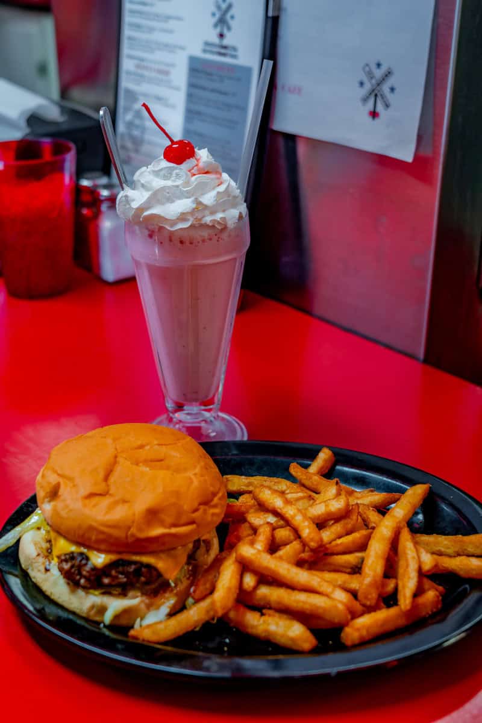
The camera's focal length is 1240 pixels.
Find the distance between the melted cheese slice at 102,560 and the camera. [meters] 0.75
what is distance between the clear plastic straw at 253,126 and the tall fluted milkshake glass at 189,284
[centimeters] 13
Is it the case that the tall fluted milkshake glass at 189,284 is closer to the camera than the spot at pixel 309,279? yep
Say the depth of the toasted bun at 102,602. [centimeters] 75
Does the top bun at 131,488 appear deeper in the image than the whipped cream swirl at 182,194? nope
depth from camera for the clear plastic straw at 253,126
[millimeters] 928
